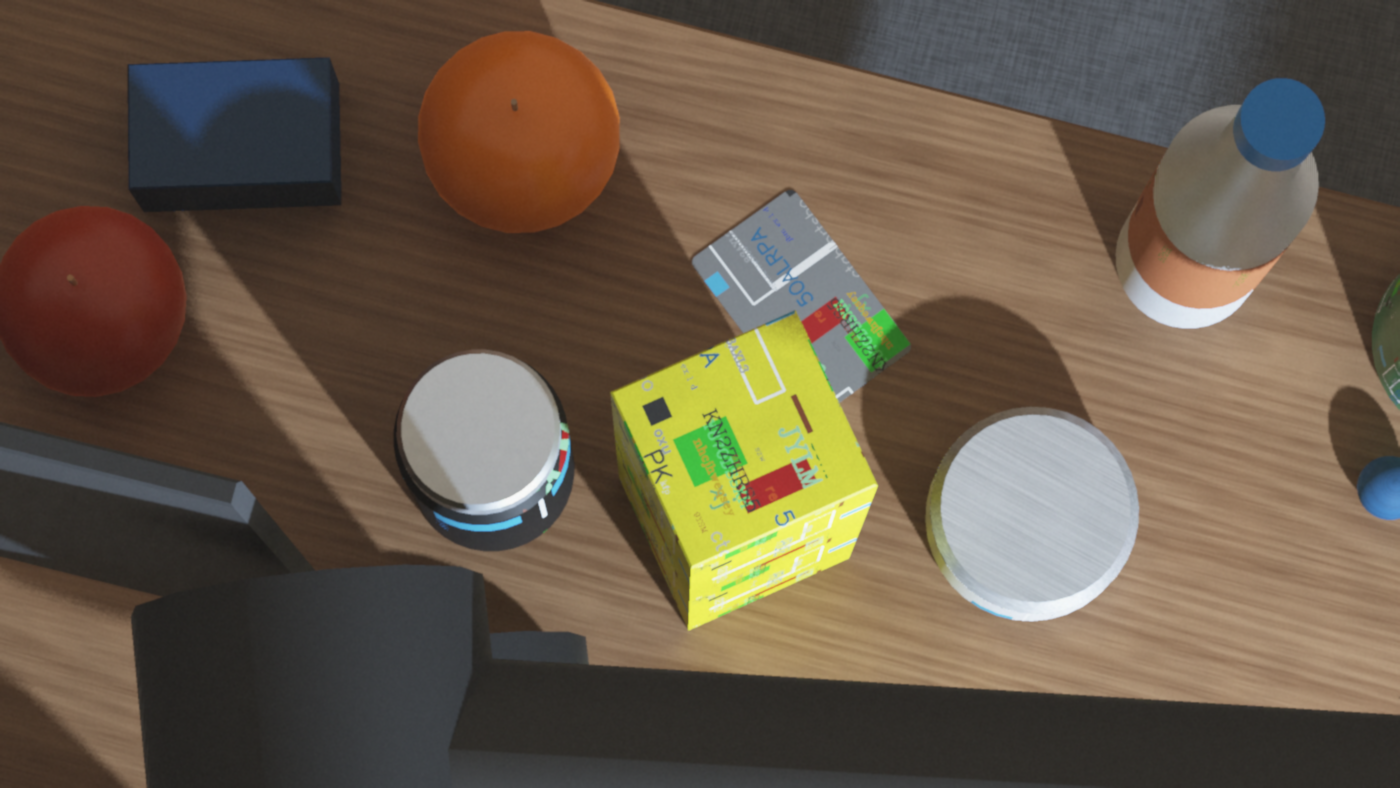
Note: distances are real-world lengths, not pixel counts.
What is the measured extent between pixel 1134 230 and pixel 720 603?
0.23 m

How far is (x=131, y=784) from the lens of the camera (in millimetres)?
1400

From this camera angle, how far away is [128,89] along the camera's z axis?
1408 mm

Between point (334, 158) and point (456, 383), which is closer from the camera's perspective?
point (456, 383)

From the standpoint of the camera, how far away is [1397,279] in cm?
141.2

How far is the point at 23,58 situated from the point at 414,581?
532mm

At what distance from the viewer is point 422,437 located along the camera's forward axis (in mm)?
1316

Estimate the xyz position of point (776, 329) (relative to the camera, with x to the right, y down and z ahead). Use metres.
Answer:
(0.027, -0.023, 1.228)

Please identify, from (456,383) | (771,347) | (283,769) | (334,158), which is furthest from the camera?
(334,158)

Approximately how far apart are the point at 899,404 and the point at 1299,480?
0.17m

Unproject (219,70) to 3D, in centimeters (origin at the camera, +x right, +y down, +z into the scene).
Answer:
(-19.8, -13.3, 140.9)

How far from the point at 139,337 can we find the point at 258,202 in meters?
0.09

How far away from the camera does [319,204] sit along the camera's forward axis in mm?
1439

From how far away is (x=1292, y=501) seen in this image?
1.42 meters

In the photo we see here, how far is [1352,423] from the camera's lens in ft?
4.69

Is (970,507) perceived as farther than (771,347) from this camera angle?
Yes

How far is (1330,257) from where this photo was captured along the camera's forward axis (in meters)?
1.44
